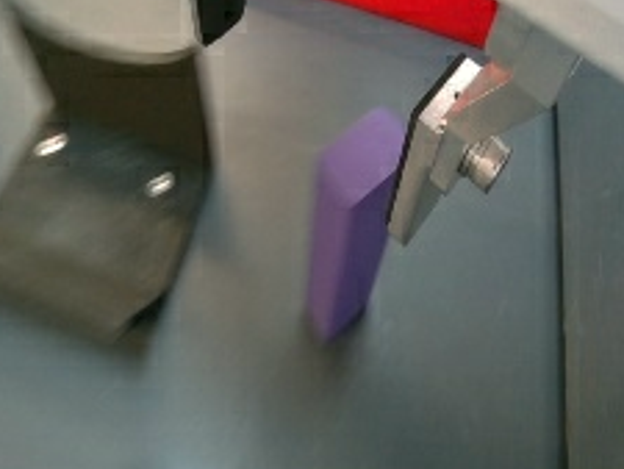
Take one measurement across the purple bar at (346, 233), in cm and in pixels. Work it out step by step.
Actual span ≈ 10.2 cm
Edges: (328, 340), (367, 116)
Span in pixels = √((367 - 328)² + (340 - 116)²) = 227 px
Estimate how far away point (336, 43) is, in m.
0.326
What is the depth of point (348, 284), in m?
0.192
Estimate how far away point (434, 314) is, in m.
0.236
